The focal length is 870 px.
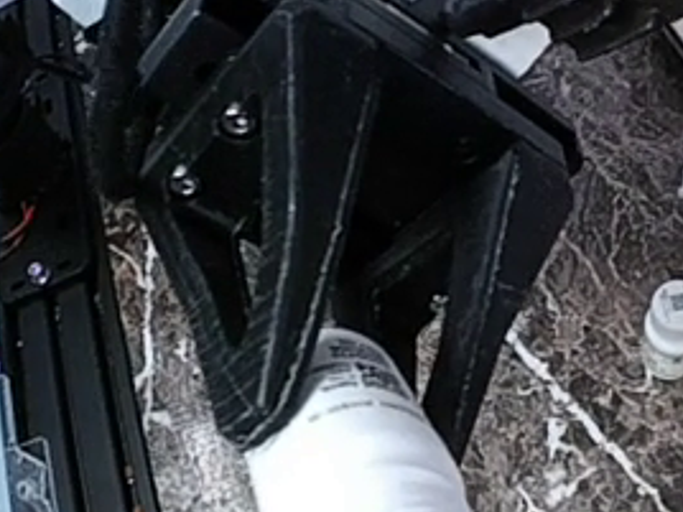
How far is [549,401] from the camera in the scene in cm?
41.7

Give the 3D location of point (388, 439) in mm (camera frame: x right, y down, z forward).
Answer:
(7, 28, 130)

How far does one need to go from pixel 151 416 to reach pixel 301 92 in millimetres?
344

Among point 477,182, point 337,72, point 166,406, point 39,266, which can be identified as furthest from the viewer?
point 39,266

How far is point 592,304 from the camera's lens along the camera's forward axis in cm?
43.7

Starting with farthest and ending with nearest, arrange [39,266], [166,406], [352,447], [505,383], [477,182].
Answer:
[39,266] > [166,406] > [505,383] > [477,182] > [352,447]

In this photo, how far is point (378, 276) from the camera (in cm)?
20.7

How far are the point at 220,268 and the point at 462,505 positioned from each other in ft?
0.243

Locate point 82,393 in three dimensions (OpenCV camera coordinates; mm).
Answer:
(-148, 79, 483)

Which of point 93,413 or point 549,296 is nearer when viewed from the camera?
point 549,296

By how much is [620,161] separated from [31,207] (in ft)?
1.219

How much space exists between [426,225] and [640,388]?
0.833 feet

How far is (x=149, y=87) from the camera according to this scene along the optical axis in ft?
0.633

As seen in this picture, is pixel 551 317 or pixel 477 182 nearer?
pixel 477 182

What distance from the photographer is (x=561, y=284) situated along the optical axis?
0.446m

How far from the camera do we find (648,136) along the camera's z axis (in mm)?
476

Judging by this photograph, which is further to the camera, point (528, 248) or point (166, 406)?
point (166, 406)

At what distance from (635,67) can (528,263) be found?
0.366m

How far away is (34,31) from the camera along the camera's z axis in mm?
668

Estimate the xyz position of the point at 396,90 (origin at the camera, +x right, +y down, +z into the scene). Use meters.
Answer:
(0.012, -0.035, 0.182)

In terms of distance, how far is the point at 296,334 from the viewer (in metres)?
0.145

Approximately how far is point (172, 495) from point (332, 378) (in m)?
0.326

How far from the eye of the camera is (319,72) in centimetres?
16.1
